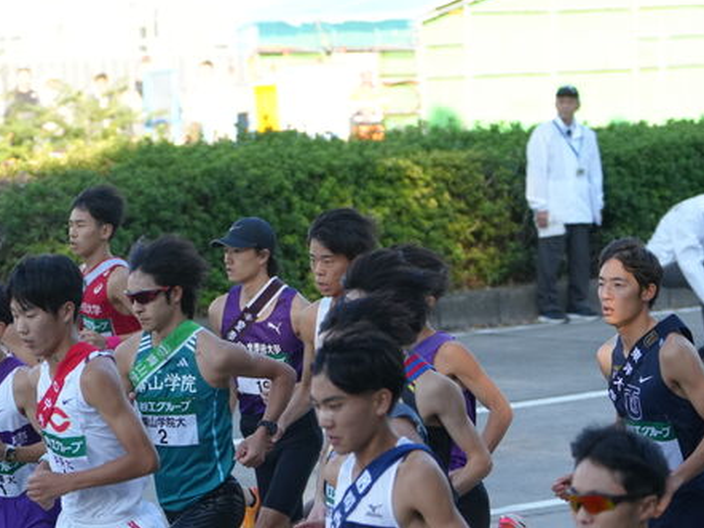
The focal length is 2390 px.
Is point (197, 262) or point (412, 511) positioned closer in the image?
point (412, 511)

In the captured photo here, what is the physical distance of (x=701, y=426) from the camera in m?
7.65

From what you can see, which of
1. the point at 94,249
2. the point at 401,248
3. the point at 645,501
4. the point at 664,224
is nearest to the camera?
the point at 645,501

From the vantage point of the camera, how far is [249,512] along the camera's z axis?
9.36 metres

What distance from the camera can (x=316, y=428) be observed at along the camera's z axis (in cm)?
878

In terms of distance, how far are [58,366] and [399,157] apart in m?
13.7

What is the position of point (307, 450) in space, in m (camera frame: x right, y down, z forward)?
(-0.16, 0.69, 8.81)

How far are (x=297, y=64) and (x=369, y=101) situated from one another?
3564 millimetres

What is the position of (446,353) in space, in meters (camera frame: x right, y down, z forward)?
(0.29, 0.28, 7.47)

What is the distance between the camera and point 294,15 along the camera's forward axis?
130 ft

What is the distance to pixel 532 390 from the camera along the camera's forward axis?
1659cm

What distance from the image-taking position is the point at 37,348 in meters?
7.05

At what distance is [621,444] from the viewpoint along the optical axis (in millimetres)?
4919

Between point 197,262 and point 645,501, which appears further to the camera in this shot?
point 197,262

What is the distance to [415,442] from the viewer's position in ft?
20.7

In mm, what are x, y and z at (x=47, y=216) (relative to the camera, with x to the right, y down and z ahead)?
(-2306, -368, 18048)

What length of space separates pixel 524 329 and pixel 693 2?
63.1 ft

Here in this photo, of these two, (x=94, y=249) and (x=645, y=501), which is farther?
(x=94, y=249)

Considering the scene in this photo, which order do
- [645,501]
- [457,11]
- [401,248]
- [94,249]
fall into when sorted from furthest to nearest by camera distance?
[457,11]
[94,249]
[401,248]
[645,501]

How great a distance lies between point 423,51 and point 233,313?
2814 cm

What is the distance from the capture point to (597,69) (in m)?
38.0

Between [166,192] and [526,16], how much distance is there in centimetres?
1923

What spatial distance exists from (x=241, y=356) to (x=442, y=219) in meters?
12.8
